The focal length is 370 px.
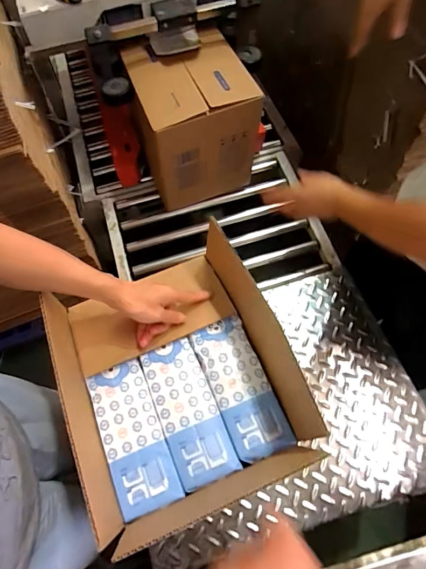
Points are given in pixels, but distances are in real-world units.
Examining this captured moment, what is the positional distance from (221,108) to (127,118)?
0.536 metres

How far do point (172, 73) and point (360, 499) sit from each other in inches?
43.36

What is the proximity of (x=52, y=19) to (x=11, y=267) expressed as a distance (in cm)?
75.6

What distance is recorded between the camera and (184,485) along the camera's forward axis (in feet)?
1.806

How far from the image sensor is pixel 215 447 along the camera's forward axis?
571 millimetres

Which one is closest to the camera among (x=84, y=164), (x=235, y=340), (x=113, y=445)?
(x=113, y=445)

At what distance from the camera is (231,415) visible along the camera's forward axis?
1.919 ft

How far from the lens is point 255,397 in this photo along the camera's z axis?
594 mm

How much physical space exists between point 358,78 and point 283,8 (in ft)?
1.207

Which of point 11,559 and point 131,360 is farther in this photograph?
point 131,360

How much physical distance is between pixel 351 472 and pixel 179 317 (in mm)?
589

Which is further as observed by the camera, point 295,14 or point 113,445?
point 295,14

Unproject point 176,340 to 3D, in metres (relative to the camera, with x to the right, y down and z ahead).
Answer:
(-0.070, 0.088, 0.624)

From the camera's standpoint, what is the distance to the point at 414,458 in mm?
942

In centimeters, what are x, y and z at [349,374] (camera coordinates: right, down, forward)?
(32.2, 21.2, 98.9)

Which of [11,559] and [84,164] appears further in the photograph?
[84,164]

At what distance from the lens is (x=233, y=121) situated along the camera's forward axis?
35.87 inches

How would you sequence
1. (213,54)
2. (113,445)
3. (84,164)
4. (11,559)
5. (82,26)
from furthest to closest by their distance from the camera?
(84,164) > (213,54) > (82,26) > (113,445) > (11,559)

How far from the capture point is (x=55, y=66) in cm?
150.8

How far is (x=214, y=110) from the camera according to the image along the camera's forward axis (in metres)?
0.851

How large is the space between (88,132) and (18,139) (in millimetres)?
712

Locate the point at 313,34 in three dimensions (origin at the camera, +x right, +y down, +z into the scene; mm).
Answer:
(345, -915, 1324)

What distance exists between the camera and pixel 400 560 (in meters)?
0.560
